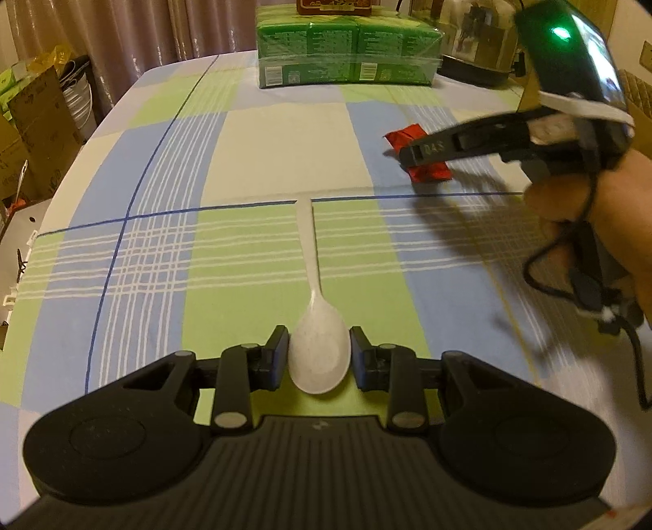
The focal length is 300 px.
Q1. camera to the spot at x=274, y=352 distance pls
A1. about 0.116 m

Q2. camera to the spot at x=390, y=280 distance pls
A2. about 0.200 m

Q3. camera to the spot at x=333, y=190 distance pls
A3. about 0.250 m

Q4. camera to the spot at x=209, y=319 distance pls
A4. about 0.179 m

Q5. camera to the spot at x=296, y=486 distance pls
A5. about 0.042 m

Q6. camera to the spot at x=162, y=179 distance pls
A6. about 0.257 m

